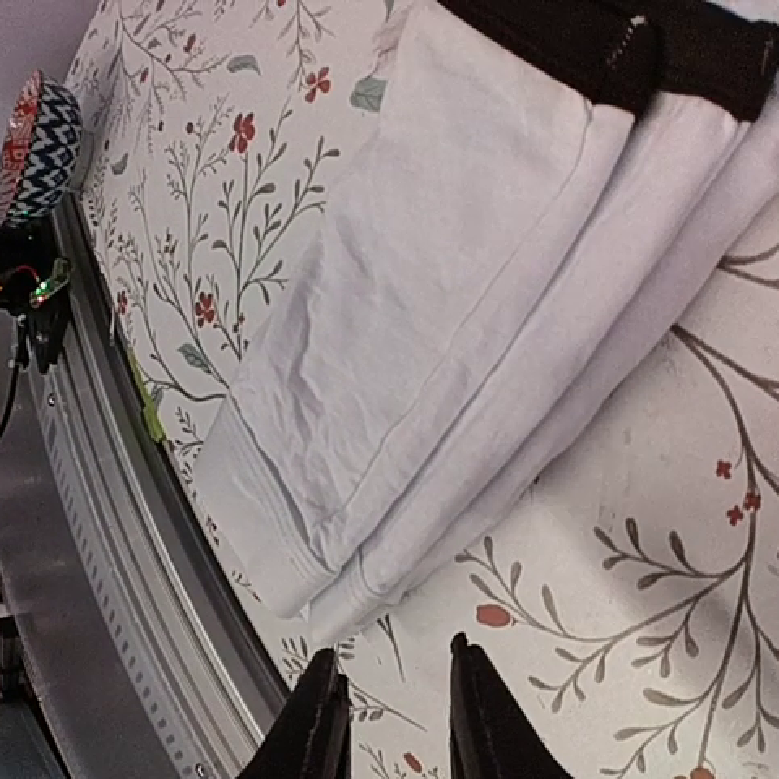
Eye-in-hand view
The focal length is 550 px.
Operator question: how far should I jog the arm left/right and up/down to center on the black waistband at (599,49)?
41 millimeters to the right, then 109 millimeters up.
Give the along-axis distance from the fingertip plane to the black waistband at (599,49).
50 millimeters.
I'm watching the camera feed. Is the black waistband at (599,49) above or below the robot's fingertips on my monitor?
Above.
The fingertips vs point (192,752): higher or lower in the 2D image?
Higher.
